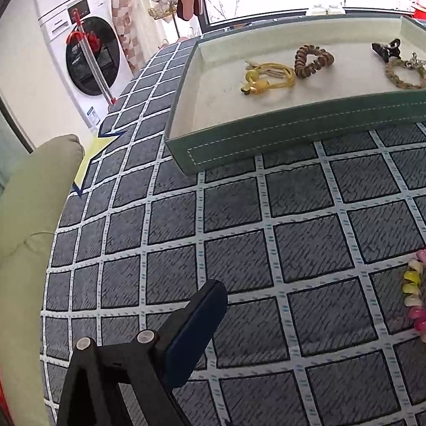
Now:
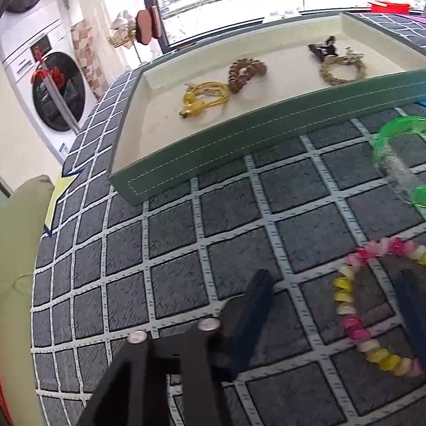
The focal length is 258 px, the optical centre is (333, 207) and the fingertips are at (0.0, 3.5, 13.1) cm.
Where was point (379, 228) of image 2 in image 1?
out of view
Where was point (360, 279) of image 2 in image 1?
out of view
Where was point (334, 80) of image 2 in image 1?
[400, 83]
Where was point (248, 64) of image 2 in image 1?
[316, 51]
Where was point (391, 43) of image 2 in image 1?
out of view
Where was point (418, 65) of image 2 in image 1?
out of view
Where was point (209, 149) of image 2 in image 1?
[278, 130]
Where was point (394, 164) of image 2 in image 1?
out of view
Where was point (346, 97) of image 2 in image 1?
[414, 102]
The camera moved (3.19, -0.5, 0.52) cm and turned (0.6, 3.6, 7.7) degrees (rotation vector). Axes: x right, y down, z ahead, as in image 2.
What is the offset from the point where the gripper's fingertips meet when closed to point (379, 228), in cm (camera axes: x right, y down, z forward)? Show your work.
In image 1: out of view, so can't triangulate
Estimated depth ≈ 14.2 cm
Right of the camera = (x − centre x) × depth ÷ focal length = (379 − 333) × 14.2 ÷ 258 = 2.5 cm
Down from the camera = (y − centre y) × depth ÷ focal length = (228 − 207) × 14.2 ÷ 258 = 1.2 cm
From the fingertips = (right, down, depth) − fingertips = (2.5, 1.2, 14.2) − (0.0, 3.5, 13.1) = (2.5, -2.3, 1.1) cm
Would closing now pinch that exact spot? no
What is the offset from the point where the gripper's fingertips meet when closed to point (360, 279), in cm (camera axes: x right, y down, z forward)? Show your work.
In image 1: out of view, so can't triangulate
Estimated depth ≈ 12.5 cm
Right of the camera = (x − centre x) × depth ÷ focal length = (360 − 333) × 12.5 ÷ 258 = 1.3 cm
Down from the camera = (y − centre y) × depth ÷ focal length = (279 − 207) × 12.5 ÷ 258 = 3.5 cm
From the fingertips = (right, down, depth) − fingertips = (1.3, 3.5, 12.5) − (0.0, 3.5, 13.1) = (1.3, 0.0, -0.6) cm
Would closing now pinch that exact spot? yes
